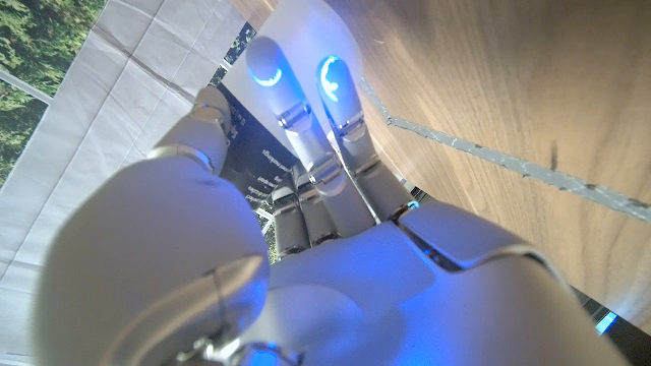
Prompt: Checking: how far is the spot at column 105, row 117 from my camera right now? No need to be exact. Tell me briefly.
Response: 364 millimetres from the camera.

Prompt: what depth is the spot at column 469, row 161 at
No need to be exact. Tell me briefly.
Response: It's roughly 201 millimetres from the lens.

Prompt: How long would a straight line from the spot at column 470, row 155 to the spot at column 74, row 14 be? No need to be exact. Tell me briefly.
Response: Around 515 millimetres.

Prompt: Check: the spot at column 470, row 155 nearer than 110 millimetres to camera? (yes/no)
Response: no

